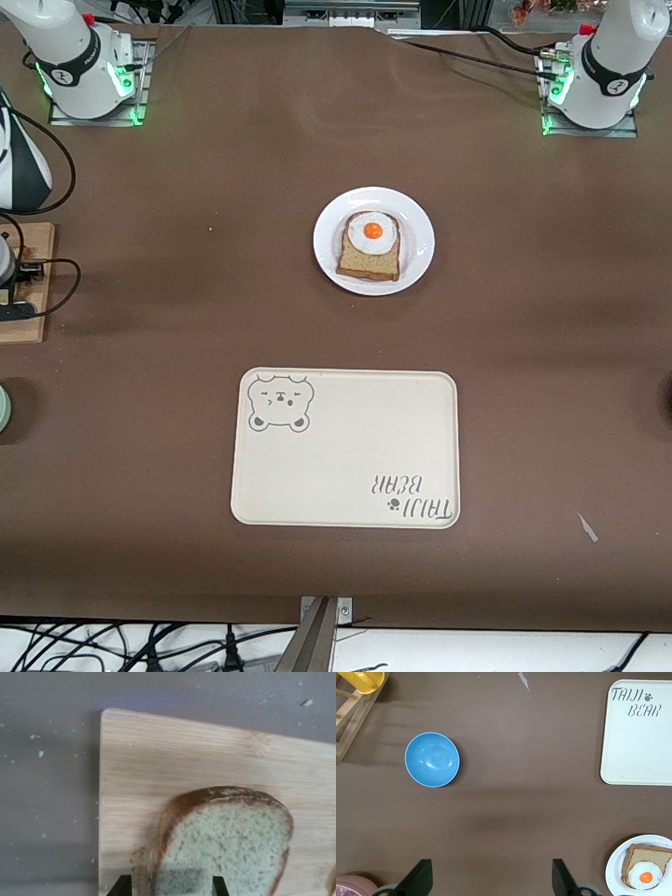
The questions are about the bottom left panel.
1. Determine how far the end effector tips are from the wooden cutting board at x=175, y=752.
96 mm.
